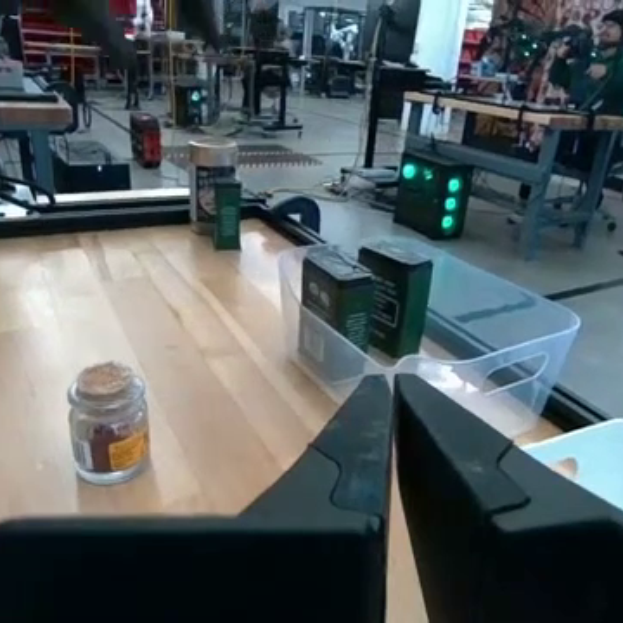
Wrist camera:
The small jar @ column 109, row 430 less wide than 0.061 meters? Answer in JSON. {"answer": true}
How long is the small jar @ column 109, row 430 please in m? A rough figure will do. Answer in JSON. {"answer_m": 0.07}
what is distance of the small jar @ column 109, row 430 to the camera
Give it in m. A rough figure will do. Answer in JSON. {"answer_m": 0.30}
